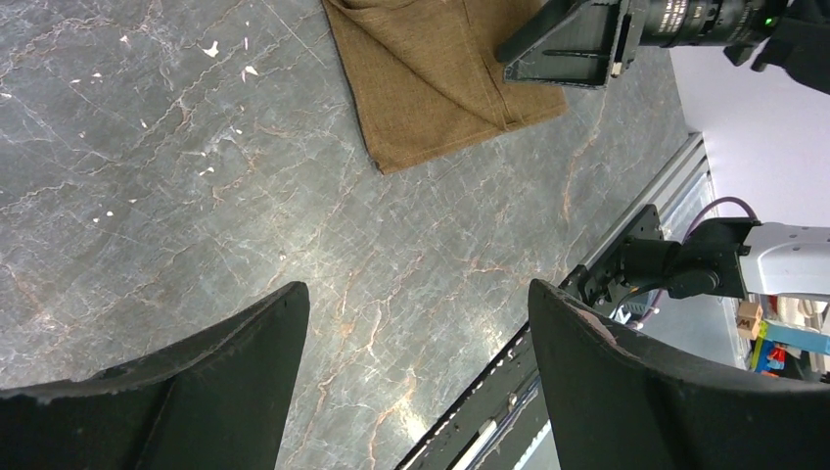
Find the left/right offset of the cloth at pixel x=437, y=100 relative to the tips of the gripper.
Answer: Right: 17 mm.
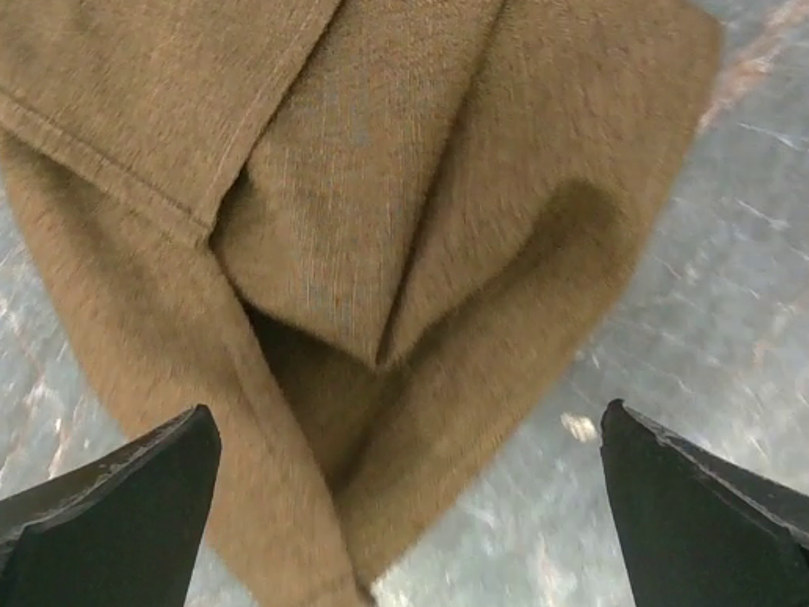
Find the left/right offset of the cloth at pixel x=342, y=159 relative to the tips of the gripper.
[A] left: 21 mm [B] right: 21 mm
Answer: [A] left: 21 mm
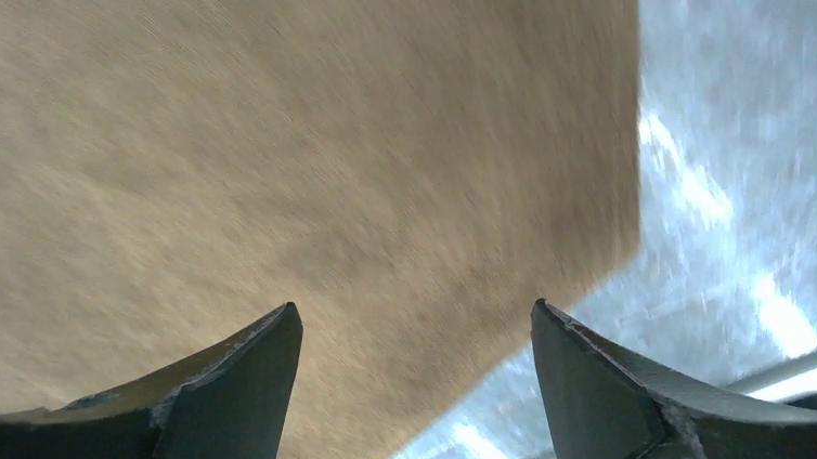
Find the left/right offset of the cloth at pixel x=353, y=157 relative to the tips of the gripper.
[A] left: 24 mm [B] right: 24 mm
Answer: [A] left: 24 mm
